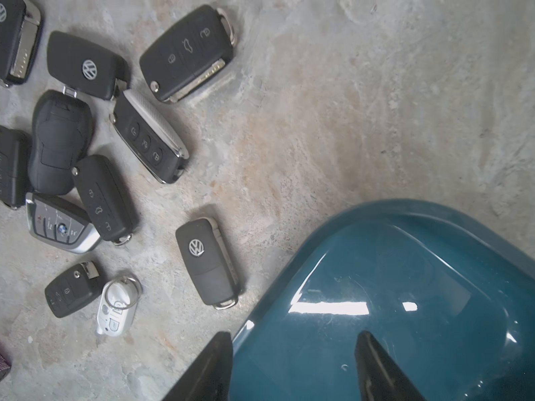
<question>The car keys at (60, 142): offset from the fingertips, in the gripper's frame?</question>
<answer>Left: 18.5 centimetres; up: 5.5 centimetres; forward: 11.8 centimetres</answer>
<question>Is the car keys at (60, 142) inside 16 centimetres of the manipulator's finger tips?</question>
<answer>No</answer>
